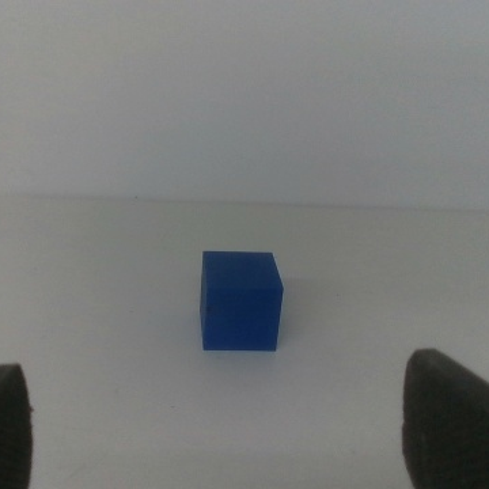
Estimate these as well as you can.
The arm's lateral step to align the jaws with the blue cube is 2.3 cm to the right.
Projected onto the approach axis, the distance from the fingertips to the blue cube comes to 25.2 cm.
